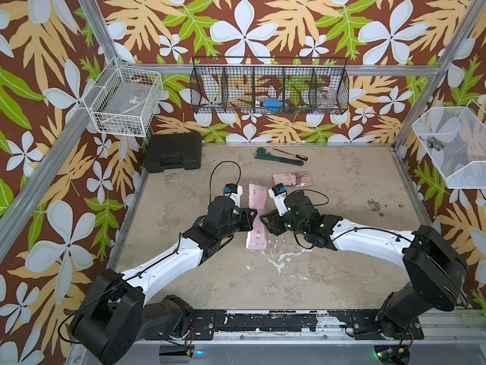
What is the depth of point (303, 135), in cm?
124.3
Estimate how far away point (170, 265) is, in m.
0.52
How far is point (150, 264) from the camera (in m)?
0.50
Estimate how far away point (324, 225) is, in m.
0.65
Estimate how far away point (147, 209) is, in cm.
101.0
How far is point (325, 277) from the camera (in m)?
0.85
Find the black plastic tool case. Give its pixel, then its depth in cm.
(168, 150), 119.6 cm
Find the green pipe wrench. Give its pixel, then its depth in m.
(261, 153), 1.182 m
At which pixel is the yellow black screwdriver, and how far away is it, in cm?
(300, 157), 117.2 cm
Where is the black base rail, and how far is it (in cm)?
(178, 327), 65.0 cm
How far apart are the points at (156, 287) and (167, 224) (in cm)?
51.9
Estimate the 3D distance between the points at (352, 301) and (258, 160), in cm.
66.2
